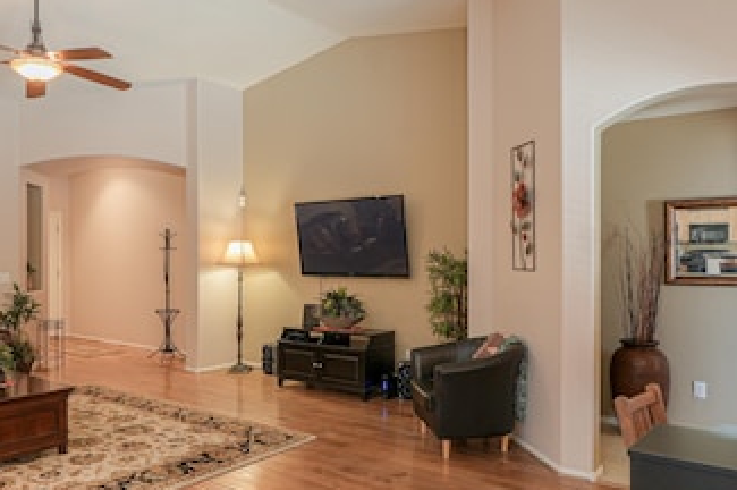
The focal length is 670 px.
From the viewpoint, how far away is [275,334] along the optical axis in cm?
766

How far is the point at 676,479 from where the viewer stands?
1.64m

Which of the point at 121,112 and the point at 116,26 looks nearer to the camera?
the point at 116,26

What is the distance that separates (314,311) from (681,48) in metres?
4.35

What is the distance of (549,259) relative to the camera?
15.1ft

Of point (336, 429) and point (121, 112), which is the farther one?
point (121, 112)

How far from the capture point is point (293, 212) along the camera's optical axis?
747cm

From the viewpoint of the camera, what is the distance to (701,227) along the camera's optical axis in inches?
206

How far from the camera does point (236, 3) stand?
600cm

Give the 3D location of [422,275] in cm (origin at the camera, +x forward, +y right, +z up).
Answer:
(671, 51, -31)

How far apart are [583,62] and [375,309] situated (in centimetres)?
348

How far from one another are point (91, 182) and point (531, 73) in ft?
23.8

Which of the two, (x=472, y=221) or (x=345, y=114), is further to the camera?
(x=345, y=114)

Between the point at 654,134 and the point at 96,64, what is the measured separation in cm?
522

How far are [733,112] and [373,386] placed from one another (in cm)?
374

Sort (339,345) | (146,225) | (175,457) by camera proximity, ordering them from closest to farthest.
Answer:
(175,457), (339,345), (146,225)

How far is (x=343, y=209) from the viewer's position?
276 inches

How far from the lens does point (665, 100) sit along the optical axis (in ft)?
14.1

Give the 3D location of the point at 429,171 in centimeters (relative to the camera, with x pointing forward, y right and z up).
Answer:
(661, 57, 72)

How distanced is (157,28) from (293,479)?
4303 mm

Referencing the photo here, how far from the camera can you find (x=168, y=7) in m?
5.80

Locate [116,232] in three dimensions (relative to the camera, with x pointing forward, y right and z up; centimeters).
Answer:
(939, -369, 18)

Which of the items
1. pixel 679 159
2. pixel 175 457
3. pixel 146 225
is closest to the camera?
pixel 175 457
